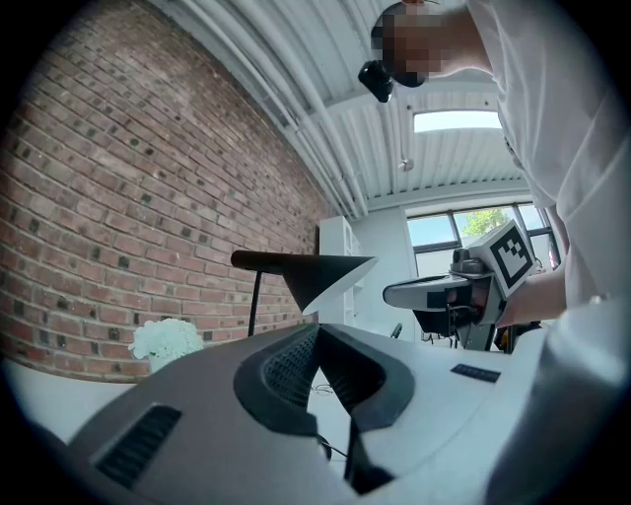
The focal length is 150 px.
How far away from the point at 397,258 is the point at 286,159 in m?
2.107

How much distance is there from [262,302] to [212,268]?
36.3 cm

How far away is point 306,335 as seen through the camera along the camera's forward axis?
8.7 centimetres

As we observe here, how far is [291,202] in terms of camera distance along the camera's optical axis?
1.240 metres

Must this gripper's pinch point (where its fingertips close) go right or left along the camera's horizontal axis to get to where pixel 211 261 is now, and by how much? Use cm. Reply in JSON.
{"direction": "left", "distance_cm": 48.4}

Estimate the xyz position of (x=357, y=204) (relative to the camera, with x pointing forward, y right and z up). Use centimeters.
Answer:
(235.0, 65.0, 75.3)

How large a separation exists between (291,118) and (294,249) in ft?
3.787

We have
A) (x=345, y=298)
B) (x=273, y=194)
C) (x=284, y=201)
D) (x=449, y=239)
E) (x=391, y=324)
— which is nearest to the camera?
(x=273, y=194)

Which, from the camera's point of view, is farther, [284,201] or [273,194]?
[284,201]

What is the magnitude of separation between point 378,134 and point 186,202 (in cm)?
205.7

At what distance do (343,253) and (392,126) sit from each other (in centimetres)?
160.6

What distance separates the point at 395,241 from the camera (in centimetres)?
233.2

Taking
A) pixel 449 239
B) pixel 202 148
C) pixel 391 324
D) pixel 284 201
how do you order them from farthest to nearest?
1. pixel 449 239
2. pixel 391 324
3. pixel 284 201
4. pixel 202 148

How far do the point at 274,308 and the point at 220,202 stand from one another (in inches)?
27.42

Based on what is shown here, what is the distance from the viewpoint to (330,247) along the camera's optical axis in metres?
1.447

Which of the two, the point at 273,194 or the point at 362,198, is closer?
the point at 273,194

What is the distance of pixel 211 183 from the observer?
59.9cm

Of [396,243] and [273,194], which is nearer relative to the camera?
[273,194]

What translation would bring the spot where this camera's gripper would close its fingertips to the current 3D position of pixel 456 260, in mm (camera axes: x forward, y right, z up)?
(54, 187, 39)

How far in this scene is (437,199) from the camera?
220.9 cm

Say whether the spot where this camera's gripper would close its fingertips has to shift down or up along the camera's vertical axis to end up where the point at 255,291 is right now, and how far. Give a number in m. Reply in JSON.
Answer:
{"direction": "down", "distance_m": 0.036}

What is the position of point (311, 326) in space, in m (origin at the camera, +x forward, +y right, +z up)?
(0.097, -0.005, -0.054)

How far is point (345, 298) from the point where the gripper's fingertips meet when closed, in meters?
1.262

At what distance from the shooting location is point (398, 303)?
0.558ft

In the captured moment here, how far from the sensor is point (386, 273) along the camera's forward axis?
2219 millimetres

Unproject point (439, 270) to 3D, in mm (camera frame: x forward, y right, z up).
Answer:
(2184, 2130, -360)

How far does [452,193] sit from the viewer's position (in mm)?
2032
